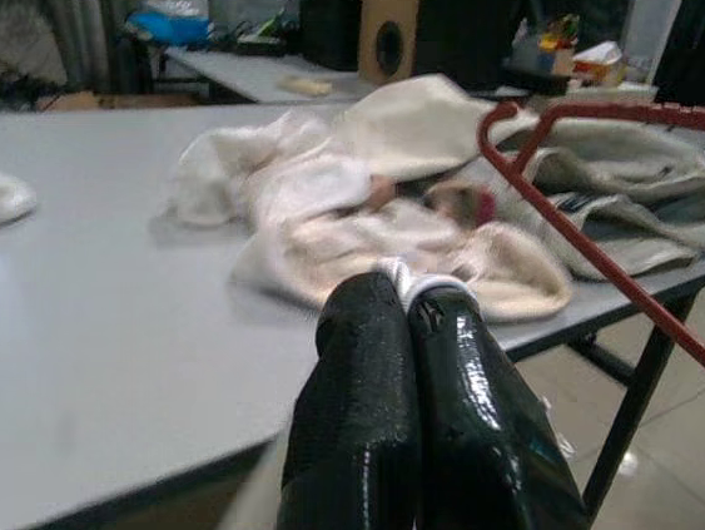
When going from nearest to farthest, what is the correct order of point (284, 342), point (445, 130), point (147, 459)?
point (147, 459)
point (284, 342)
point (445, 130)

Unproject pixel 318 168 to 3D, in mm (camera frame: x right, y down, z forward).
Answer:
(-28, -82, 438)

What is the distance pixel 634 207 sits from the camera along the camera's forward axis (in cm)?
41.9

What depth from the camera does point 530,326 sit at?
347 mm

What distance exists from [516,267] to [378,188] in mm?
126

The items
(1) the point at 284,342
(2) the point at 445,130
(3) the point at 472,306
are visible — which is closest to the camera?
(3) the point at 472,306

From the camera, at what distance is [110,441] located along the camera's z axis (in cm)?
24.5

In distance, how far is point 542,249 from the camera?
38.8 cm

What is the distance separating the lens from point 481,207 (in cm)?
43.1

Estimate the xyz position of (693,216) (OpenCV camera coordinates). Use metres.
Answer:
(0.321, -0.046, 0.476)

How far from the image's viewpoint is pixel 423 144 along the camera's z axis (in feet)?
1.78

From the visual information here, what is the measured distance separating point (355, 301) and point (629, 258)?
39.9 cm

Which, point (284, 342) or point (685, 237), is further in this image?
point (685, 237)

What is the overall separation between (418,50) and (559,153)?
691mm

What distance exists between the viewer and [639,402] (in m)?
0.72

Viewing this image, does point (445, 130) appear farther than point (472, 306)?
Yes

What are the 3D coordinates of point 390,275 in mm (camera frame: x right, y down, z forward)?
(7, 2, 96)

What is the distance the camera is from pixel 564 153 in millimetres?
429

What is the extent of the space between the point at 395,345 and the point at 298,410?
16 millimetres

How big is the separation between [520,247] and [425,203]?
105 millimetres

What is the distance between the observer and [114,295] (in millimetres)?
350

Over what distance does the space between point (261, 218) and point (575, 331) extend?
0.26 meters

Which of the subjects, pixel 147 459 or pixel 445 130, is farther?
pixel 445 130
